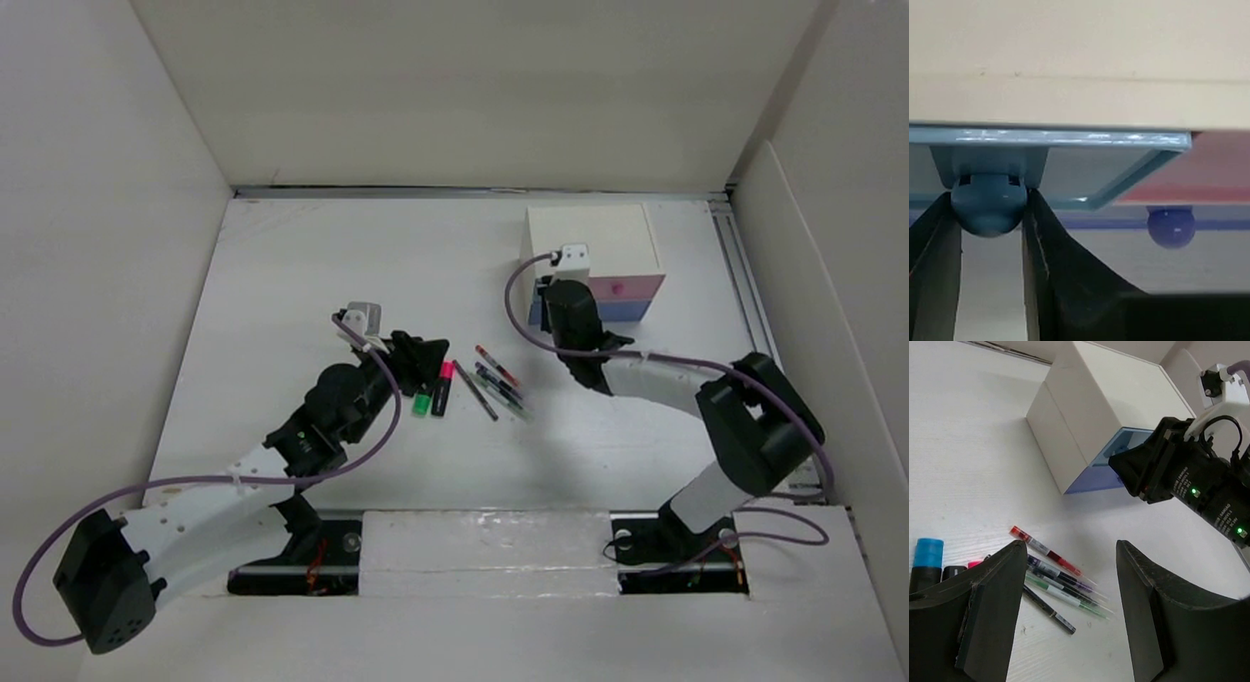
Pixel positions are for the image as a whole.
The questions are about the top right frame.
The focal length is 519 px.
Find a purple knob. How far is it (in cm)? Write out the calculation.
Location: (1169, 227)
Edges: (1148, 227), (1195, 227)
Span in pixels = 1195 - 1148 = 47 px
True span ≈ 2.1 cm
Distance = focal length · true span / span in pixels = 519 · 2.1 / 47 = 23.2 cm
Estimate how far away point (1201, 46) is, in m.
0.101
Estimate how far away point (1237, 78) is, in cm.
10.0
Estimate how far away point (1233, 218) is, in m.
0.251
